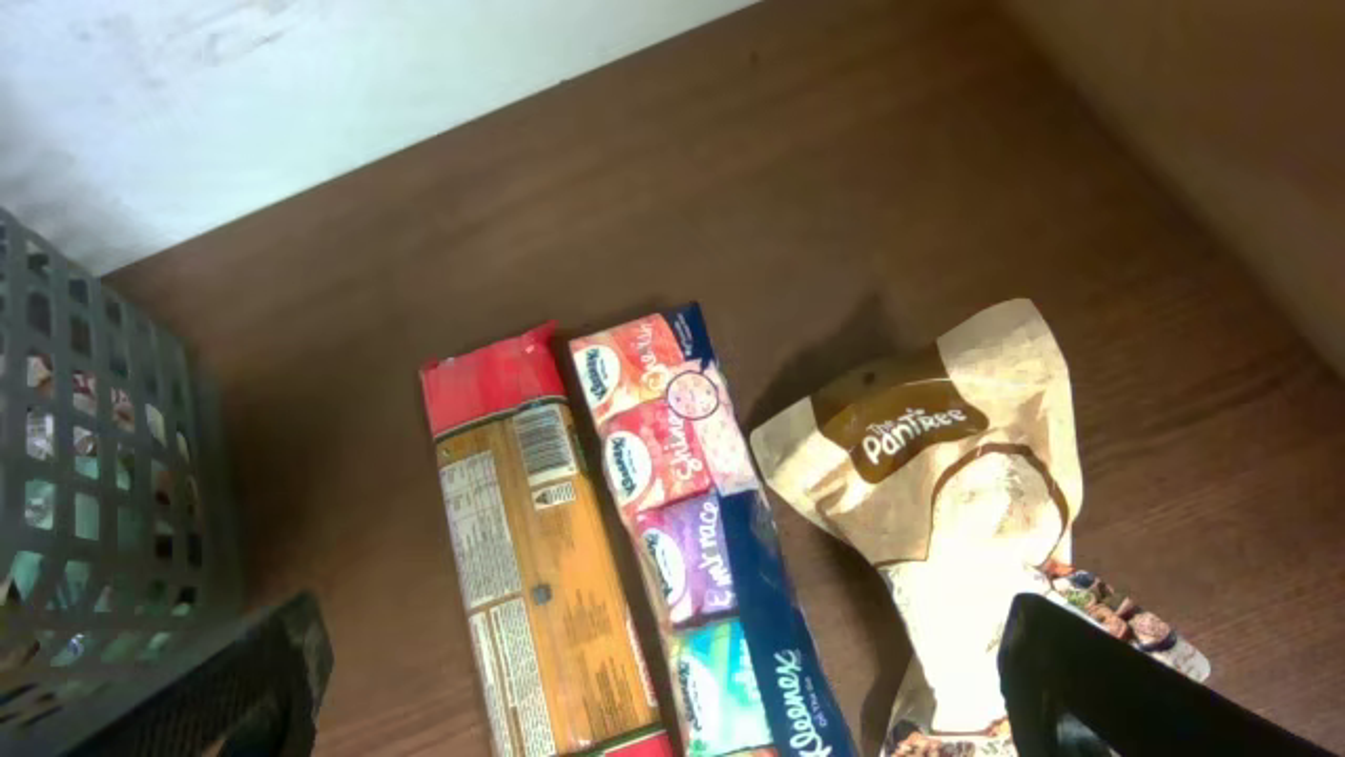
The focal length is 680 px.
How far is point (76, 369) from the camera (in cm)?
33.7
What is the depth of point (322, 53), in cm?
45.2
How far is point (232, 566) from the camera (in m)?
0.403
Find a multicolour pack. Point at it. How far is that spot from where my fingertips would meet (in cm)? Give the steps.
Where the fingertips would meet: pixel (665, 626), depth ≈ 9.5 cm
Multicolour pack: pixel (759, 707), depth ≈ 27.8 cm
Ahead = object depth - fingertip depth = 27.8 - 9.5 = 18.3 cm
Right of the fingertips ≈ 3.8 cm
Down from the fingertips ≈ 10.1 cm
Distance = √(ahead² + right² + down²) = √(18.3² + 3.8² + 10.1²) = 21.2 cm
